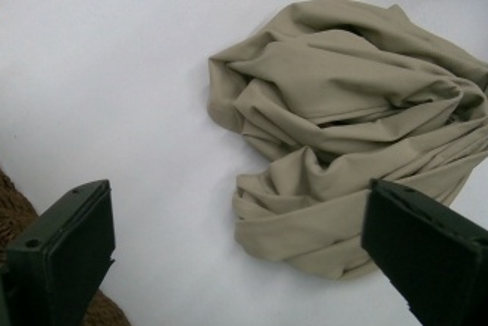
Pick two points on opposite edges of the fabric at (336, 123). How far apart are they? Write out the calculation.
Actual size ~ 18.0 cm
Endpoints: (236, 212), (436, 36)
Apparent size = sqrt((436 - 236)**2 + (212 - 36)**2) = 266 px
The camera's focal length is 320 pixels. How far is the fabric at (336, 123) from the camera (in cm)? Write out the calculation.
Distance from the camera = focal length * actual size / apparent size = 320 * 18.0 / 266 = 21.7 cm
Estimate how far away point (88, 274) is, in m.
0.08
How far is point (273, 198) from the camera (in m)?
0.21
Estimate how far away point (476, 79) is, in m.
0.20
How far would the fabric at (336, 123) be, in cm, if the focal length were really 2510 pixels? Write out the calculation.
Distance from the camera = focal length * actual size / apparent size = 2510 * 18.0 / 266 = 169.8 cm
